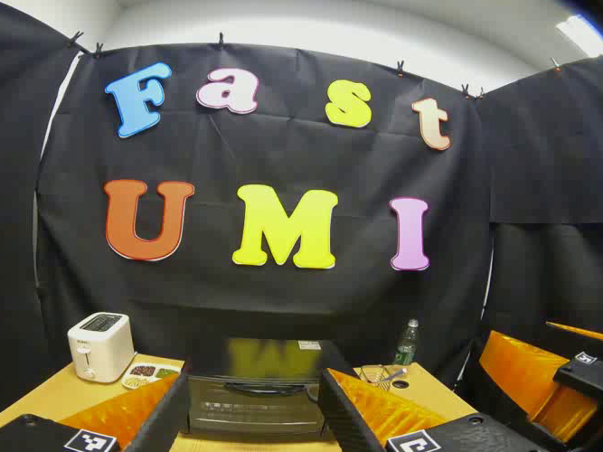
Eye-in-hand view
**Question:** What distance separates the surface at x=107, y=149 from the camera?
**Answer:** Approx. 75.9 centimeters

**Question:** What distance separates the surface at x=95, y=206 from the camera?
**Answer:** Approx. 73.6 centimeters

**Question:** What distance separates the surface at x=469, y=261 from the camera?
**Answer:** Approx. 95.2 centimeters

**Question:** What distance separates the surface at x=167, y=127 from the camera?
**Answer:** Approx. 82.8 centimeters

